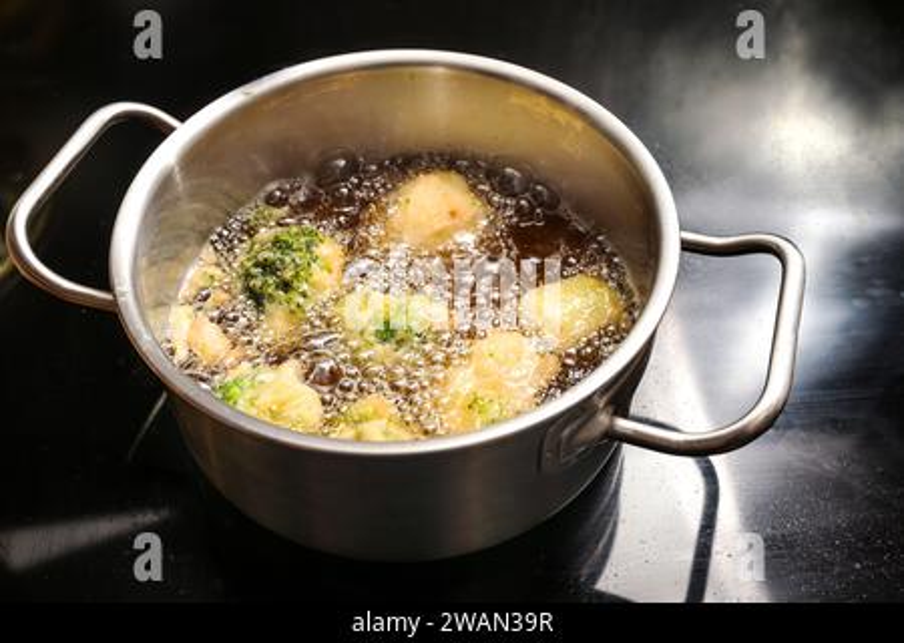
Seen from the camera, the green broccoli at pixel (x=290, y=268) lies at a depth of fifty-six centimetres.
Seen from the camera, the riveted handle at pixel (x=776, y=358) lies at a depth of forty-nine centimetres.
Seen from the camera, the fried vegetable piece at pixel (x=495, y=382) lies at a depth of fifty-three centimetres.
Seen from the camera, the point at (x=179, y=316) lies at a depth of fifty-six centimetres.
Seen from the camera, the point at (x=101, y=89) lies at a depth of seventy-two centimetres.
